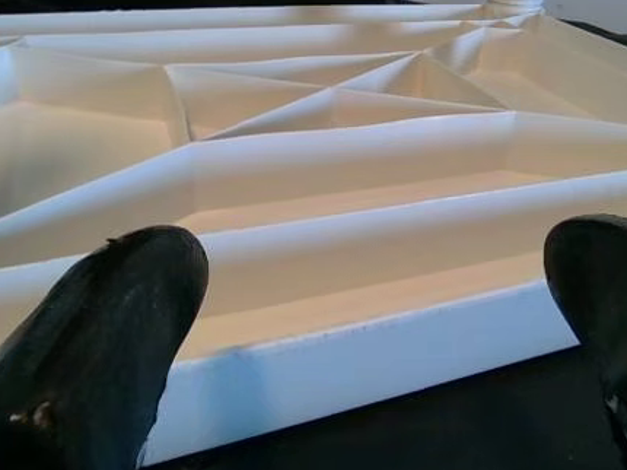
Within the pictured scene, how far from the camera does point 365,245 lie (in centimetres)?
17.4

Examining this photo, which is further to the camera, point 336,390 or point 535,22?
point 535,22

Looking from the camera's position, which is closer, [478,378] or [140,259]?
[140,259]

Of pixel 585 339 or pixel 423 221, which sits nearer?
pixel 585 339

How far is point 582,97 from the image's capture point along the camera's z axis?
0.356 meters

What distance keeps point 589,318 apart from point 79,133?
0.255 meters

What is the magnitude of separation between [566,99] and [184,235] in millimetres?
332

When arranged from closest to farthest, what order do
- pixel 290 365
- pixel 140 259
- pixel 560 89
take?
pixel 140 259, pixel 290 365, pixel 560 89

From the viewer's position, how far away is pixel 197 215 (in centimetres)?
21.3

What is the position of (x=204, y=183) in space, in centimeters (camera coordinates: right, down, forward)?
(-3.9, -1.9, 21.1)

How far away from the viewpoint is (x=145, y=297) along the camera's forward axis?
0.081 meters

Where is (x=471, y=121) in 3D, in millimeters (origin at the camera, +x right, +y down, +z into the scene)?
(65, -46, 237)

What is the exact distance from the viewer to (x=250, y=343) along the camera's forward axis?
136 millimetres

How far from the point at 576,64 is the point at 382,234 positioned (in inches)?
10.40

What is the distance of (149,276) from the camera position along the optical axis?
3.29 inches

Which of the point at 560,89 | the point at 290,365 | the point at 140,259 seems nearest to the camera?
the point at 140,259

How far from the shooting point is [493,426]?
6.50 inches

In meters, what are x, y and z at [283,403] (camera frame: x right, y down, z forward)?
(-0.007, 0.042, 0.151)

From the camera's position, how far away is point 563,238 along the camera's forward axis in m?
0.097

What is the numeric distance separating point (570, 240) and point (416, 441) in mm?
87

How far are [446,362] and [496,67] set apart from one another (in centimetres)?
30.6

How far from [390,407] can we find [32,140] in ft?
0.680

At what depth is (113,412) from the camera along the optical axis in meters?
0.070
